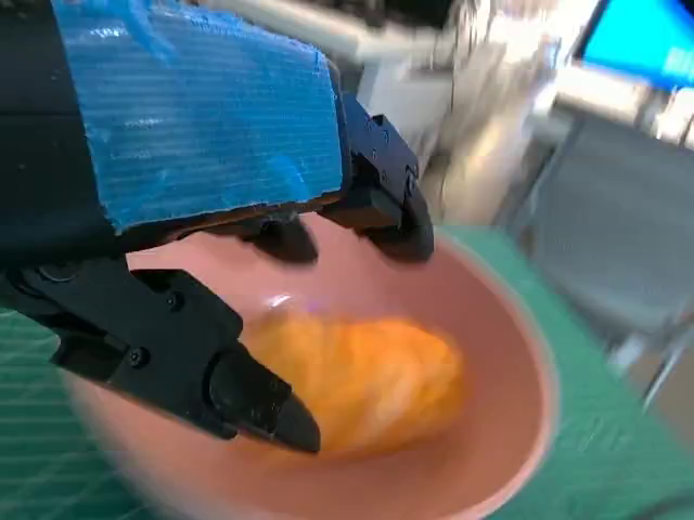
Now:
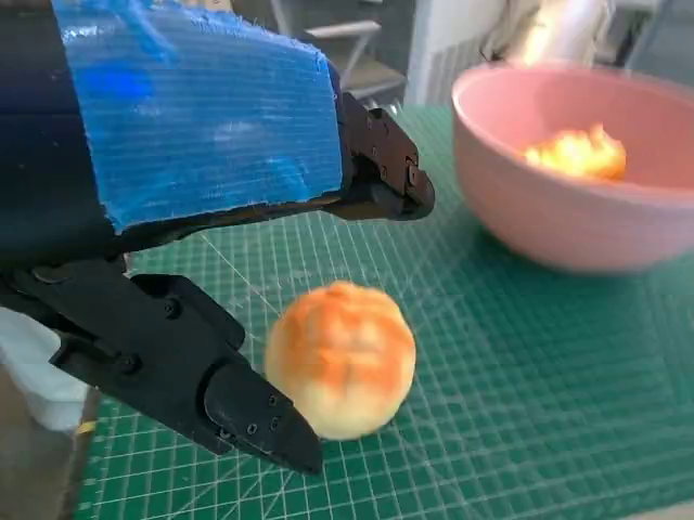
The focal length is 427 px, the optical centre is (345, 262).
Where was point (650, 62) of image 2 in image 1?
[556, 198]
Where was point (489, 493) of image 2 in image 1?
out of view
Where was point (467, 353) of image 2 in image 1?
out of view
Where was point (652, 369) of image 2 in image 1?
out of view
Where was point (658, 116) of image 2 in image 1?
[465, 297]
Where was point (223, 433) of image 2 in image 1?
on the gripper
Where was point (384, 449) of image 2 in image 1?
out of view
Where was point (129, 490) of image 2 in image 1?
out of view
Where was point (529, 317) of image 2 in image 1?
out of view
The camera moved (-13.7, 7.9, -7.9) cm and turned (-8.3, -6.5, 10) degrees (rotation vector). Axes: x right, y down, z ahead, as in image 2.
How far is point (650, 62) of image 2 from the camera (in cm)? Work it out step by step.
Match in image 1: (556, 198)
Lens distortion: small
With the camera's turn undone = (556, 198) rotated by (8.3, 6.5, -10) degrees = (608, 82)
Shift in x = 608 - 650 = -42 px
Pixels from centre = 608 - 345 = 263 px
Depth = (focal length × move right - pixels from centre × move ahead) / shift = (427 × (-13.7) - 263 × (-7.9)) / (-42) = (-5849.9 - (-2077.7)) / (-42) = -3772.2 / (-42) = 89.8 cm
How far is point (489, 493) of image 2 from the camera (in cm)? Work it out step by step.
Match in image 1: out of view, so can't triangulate
Estimated depth ≈ 18.6 cm
